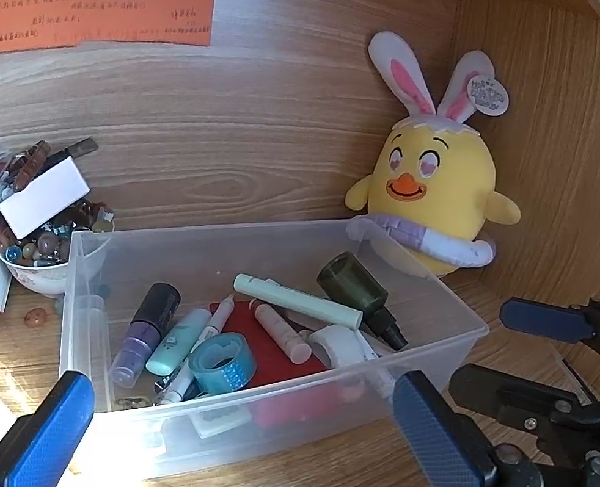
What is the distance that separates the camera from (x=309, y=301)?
283mm

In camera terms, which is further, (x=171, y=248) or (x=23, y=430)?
(x=171, y=248)

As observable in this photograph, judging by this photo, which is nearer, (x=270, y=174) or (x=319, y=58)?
(x=319, y=58)

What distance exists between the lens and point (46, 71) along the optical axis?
251mm

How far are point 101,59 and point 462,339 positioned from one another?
0.364 metres

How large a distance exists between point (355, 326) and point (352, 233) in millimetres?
106

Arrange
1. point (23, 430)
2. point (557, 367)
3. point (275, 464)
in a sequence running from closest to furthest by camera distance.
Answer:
1. point (23, 430)
2. point (275, 464)
3. point (557, 367)

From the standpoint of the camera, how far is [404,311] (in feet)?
1.019

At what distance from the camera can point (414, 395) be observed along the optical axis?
0.325ft

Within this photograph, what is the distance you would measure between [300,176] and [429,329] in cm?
23.6

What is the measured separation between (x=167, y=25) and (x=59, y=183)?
174mm

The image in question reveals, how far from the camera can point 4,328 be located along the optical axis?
23.1 cm

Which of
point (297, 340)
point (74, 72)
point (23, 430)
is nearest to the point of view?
point (23, 430)

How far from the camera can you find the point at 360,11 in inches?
14.31

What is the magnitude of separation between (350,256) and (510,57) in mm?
321

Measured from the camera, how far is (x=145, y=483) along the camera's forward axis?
165 millimetres

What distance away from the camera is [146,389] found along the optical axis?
0.211m

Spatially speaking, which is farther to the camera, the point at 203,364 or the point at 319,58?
the point at 319,58

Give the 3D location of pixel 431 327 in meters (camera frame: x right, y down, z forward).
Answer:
(0.106, 0.065, 0.283)

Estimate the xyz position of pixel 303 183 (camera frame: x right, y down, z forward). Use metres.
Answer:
(0.005, -0.071, 0.446)

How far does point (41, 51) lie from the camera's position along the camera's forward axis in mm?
240

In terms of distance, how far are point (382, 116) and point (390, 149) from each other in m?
0.066

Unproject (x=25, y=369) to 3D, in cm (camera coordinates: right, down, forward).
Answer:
(-19.6, 9.0, 20.6)
